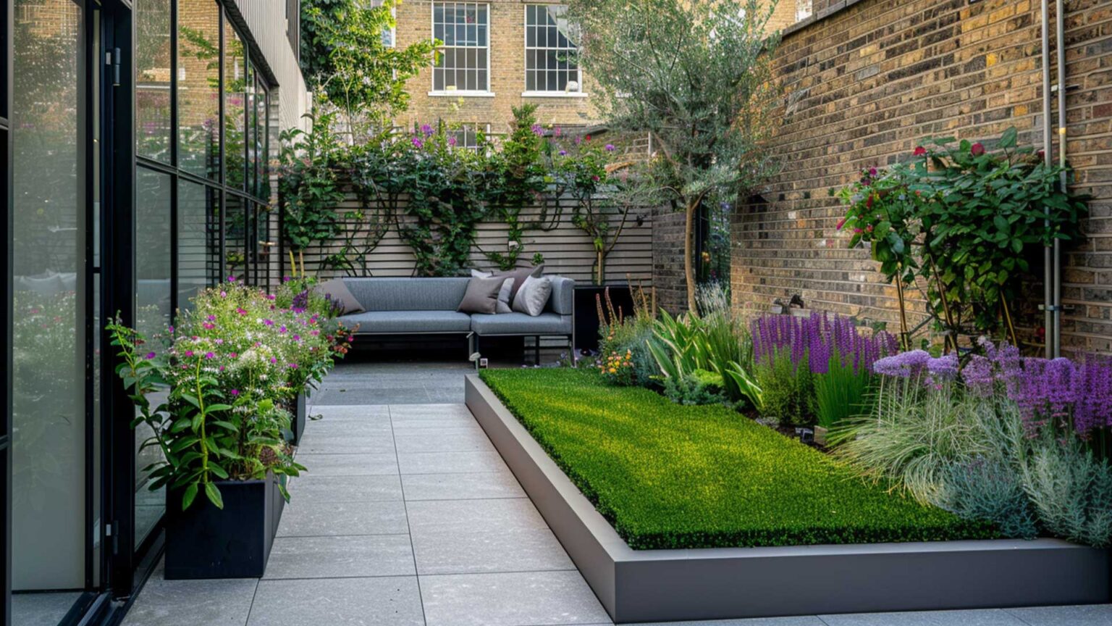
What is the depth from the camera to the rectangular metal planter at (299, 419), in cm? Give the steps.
Edge pixels: (299, 394), (297, 445)
Physical span across the view ≈ 32.9 cm
Span in the image = √((299 − 297)² + (445 − 394)²) = 51 px
Focal length ≈ 1100 px
Distance from the camera = focal length × physical span / span in the image = 1100 × 32.9 / 51 = 709.6 cm
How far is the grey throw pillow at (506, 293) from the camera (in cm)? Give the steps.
Edge pixels: (507, 277), (503, 313)
Physical span across the view ≈ 38.5 cm
Span in the image = √((507 − 503)² + (313 − 277)²) = 36 px
Distance from the camera = focal length × physical span / span in the image = 1100 × 38.5 / 36 = 1176.4 cm
